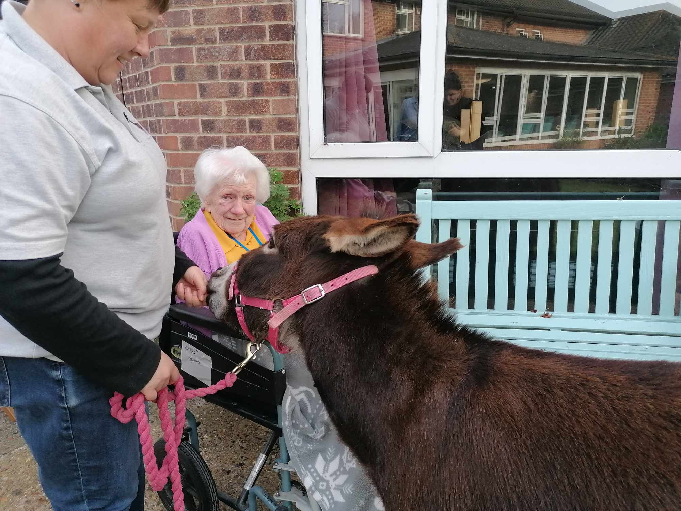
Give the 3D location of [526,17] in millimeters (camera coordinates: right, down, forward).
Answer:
(1529, -1948, 3736)

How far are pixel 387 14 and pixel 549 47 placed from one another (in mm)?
1356

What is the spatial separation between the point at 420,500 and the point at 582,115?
3.44m

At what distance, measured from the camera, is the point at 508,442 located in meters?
1.40

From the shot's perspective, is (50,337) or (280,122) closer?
(50,337)

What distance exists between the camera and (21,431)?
1551mm

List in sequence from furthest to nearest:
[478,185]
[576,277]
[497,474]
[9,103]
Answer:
[478,185]
[576,277]
[497,474]
[9,103]

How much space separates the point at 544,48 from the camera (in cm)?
375

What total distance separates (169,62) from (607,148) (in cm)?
368

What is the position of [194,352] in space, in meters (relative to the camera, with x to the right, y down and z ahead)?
(-0.72, 0.48, 2.26)

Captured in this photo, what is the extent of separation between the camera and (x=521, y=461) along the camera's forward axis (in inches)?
54.2

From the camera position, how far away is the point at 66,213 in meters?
1.21

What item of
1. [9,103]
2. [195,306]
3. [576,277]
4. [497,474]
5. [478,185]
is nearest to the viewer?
[9,103]

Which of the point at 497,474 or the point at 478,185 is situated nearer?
the point at 497,474

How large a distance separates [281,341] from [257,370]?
0.33 meters

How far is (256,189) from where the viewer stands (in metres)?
2.96

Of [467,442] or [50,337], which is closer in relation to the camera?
[50,337]

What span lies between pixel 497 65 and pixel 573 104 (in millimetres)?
705

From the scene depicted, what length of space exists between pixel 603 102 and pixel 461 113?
1.13 metres

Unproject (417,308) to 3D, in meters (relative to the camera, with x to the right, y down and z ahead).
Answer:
(0.29, 0.20, 1.69)

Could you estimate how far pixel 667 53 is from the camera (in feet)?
11.6

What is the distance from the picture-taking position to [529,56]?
3.77 m

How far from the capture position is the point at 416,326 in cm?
164
